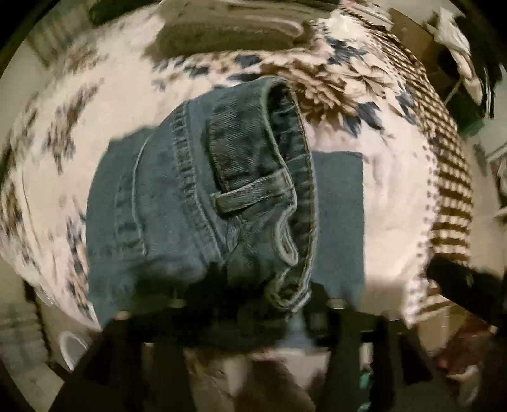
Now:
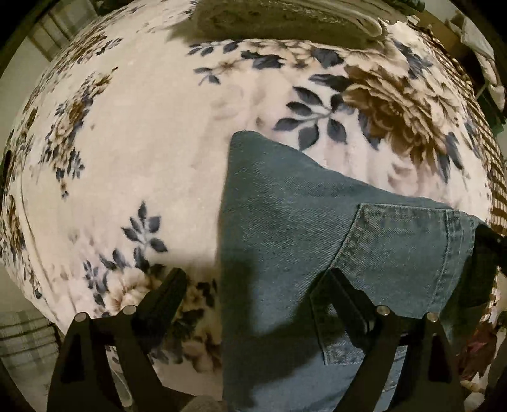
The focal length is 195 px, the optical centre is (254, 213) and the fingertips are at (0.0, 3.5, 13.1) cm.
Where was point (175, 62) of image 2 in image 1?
[142, 76]
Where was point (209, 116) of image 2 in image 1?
[155, 112]
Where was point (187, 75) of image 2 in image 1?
[147, 85]
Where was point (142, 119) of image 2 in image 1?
[115, 116]
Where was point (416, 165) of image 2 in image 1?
[314, 124]
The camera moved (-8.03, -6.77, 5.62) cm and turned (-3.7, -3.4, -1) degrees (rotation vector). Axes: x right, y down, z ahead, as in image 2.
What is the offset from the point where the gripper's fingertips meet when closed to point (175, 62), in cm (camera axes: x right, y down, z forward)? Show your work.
Match in image 1: (142, 76)
Lens distortion: too large to triangulate
Depth by eye ≈ 17.2 cm
Right of the camera ≈ -9.8 cm
Down from the camera ≈ -18.7 cm
Offset = (right, down, depth) − fingertips = (-9.8, -18.7, 17.2) − (0.0, 3.5, 13.1) = (-9.8, -22.2, 4.1) cm
Would closing now pinch that exact spot? no
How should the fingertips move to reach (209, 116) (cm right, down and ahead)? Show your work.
Match in image 1: (155, 112)
Lens distortion: too large to triangulate
Depth by eye ≈ 15.9 cm
Right of the camera ≈ -4.1 cm
Down from the camera ≈ -8.9 cm
Offset = (right, down, depth) − fingertips = (-4.1, -8.9, 15.9) − (0.0, 3.5, 13.1) = (-4.1, -12.4, 2.8) cm
Would closing now pinch that exact spot? no
